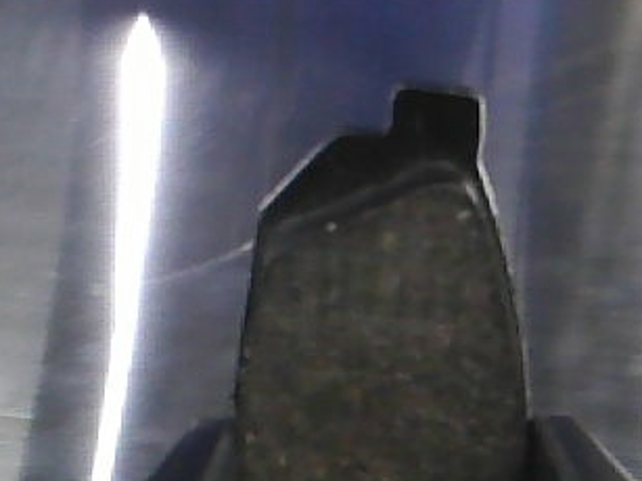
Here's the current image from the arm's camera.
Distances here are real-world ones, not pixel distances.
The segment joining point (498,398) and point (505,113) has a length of 16 cm.
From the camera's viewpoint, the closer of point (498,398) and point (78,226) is point (498,398).
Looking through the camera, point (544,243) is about 28 cm away.
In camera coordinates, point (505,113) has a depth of 27 cm.
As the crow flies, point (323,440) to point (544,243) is 17 cm.
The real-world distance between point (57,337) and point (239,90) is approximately 9 cm.
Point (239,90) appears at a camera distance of 31 cm.
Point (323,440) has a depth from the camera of 12 cm.
